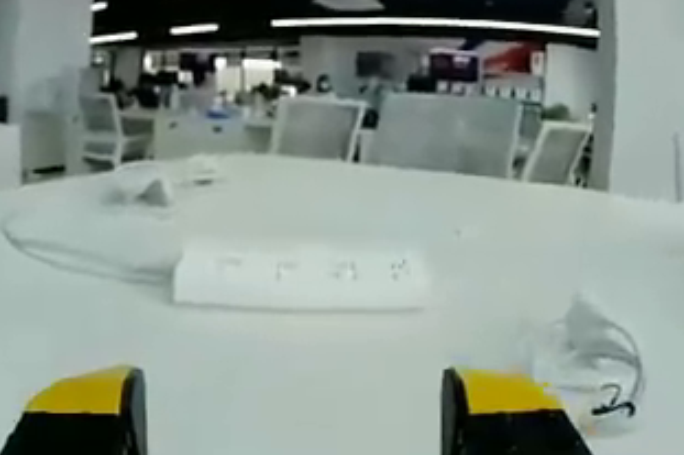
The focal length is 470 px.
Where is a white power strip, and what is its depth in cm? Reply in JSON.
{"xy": [216, 273], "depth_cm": 34.6}
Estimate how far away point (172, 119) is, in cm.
315.0
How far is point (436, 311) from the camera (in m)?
0.356
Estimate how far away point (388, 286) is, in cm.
34.5
